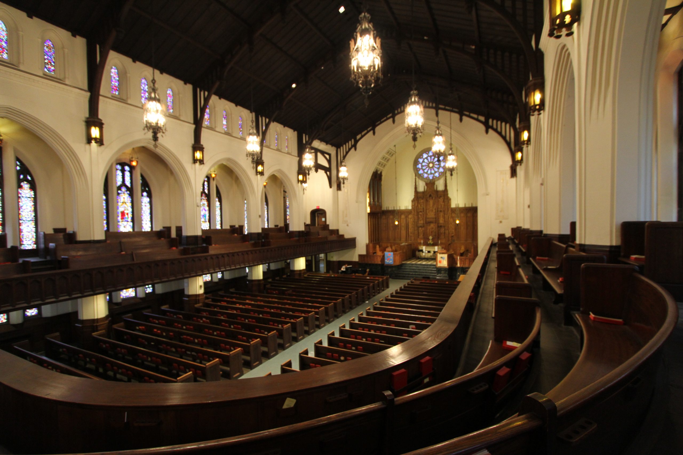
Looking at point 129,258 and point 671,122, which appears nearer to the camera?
point 671,122

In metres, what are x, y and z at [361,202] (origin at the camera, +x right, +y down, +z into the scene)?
(1.34, -1.73, 22.09)

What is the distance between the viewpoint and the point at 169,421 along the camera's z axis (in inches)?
87.3

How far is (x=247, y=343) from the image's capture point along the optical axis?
25.9ft

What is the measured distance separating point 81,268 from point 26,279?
1054 millimetres

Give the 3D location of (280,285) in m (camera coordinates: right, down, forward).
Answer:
(-2.91, 2.77, 15.40)

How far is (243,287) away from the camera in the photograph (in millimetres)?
16359

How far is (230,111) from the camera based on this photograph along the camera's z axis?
15.0 meters

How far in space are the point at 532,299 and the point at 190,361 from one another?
649cm

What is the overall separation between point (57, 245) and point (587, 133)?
1119 centimetres

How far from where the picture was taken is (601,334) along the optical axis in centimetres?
261

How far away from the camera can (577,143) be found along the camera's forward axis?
187 inches

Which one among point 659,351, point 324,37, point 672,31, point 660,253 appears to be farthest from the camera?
point 324,37

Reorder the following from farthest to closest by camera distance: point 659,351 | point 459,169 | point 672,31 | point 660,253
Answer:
point 459,169 → point 672,31 → point 660,253 → point 659,351

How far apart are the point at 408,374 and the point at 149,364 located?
701 cm

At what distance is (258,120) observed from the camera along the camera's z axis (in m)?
16.4

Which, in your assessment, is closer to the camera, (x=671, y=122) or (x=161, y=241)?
(x=671, y=122)

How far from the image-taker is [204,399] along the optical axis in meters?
2.21

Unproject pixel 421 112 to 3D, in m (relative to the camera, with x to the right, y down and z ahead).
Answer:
(1.98, -2.84, 7.98)

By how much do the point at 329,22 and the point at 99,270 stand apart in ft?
38.2

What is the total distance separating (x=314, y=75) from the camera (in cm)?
1520

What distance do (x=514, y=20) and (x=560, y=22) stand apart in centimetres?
316

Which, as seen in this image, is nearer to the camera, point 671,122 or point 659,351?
point 659,351
